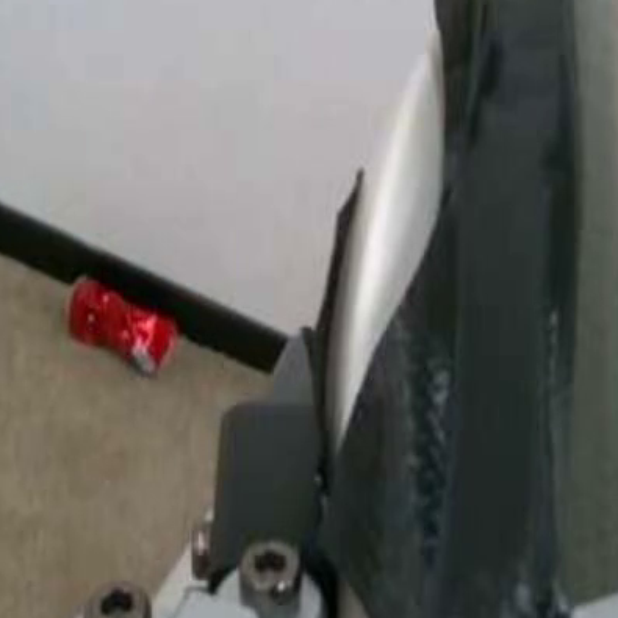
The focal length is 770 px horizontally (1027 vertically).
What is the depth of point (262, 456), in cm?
11.3
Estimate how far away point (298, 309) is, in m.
1.042
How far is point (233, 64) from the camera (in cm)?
88.2
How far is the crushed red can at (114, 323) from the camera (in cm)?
90.8
